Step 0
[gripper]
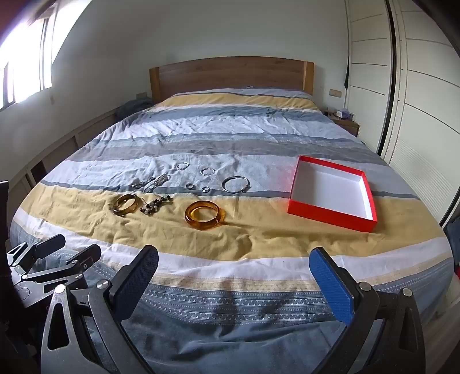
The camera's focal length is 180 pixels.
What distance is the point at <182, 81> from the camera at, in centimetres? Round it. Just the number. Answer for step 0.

165

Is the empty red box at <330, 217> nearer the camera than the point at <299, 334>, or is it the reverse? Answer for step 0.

point at <299, 334>

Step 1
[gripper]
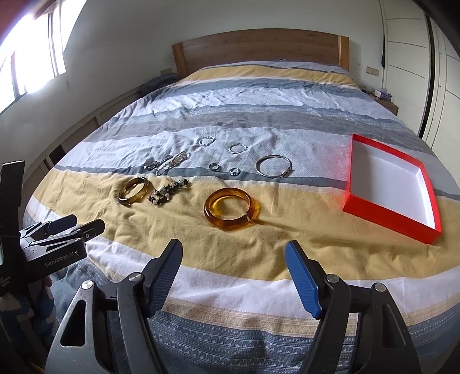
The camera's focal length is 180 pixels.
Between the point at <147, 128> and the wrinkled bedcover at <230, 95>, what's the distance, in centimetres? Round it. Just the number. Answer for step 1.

43

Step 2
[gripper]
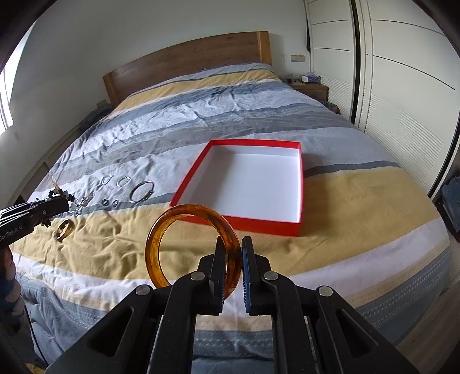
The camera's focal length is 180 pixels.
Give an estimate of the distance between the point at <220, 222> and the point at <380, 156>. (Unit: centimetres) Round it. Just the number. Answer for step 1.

39

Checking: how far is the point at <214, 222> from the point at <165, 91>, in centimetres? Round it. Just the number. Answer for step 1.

142

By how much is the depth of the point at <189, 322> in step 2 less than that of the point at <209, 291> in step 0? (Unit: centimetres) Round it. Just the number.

18

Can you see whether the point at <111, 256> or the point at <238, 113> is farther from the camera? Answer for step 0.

point at <238, 113>

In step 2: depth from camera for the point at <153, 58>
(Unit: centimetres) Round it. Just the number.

130

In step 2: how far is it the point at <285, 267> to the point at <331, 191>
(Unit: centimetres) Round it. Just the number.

16

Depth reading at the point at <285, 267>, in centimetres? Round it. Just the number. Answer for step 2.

22

